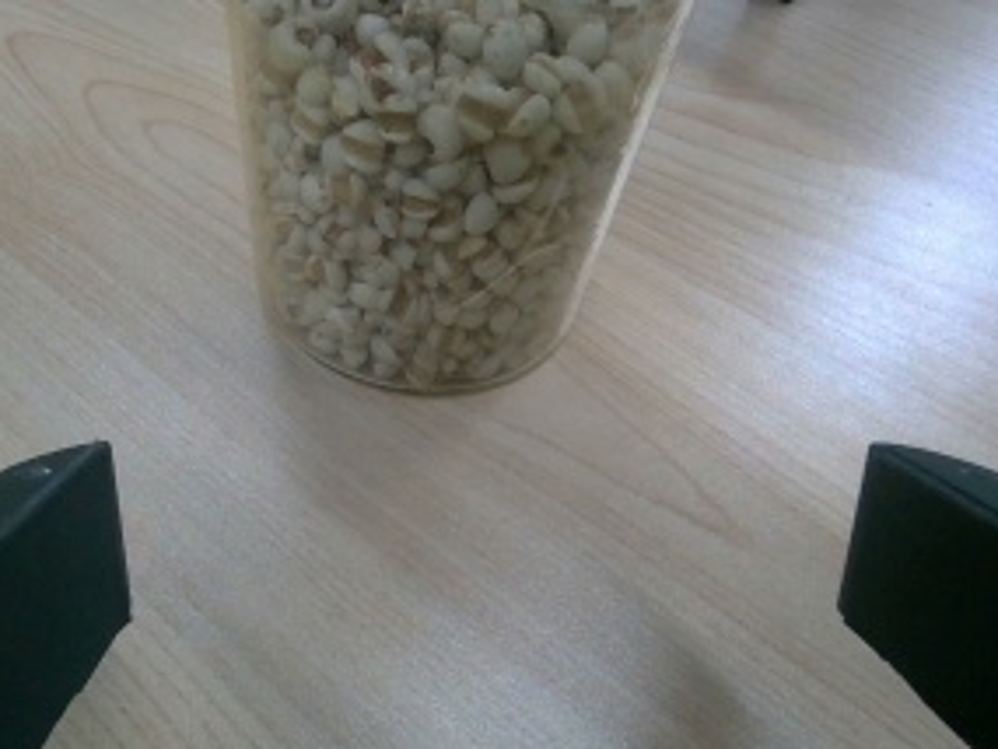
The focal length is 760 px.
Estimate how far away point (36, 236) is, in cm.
16.7
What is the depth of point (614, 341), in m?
0.163
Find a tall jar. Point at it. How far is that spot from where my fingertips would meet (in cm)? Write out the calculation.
Where the fingertips would meet: at (479, 478), depth ≈ 11.2 cm
Tall jar: at (442, 113), depth ≈ 10.3 cm
Forward = object depth - fingertip depth = 10.3 - 11.2 = -0.9 cm
Right of the fingertips ≈ -0.6 cm
Down from the fingertips ≈ -5.0 cm
Straight-line distance = √(forward² + right² + down²) = √((-0.9)² + (-0.6)² + (-5.0)²) = 5.1 cm
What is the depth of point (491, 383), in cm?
15.1
